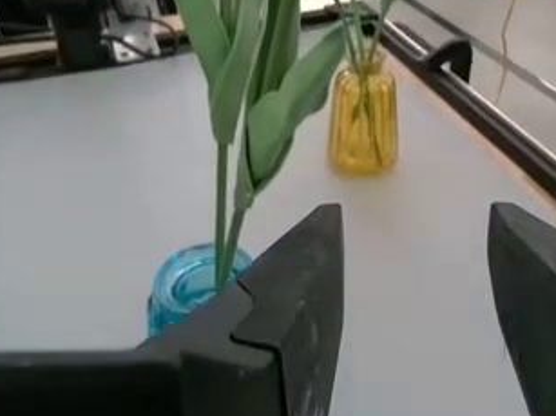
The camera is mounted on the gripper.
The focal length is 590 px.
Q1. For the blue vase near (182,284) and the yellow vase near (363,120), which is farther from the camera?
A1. The yellow vase.

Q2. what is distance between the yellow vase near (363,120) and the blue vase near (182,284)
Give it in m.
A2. 0.285 m.

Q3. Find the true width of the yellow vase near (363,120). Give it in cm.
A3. 5.8 cm.

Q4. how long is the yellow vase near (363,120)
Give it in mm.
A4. 94 mm.

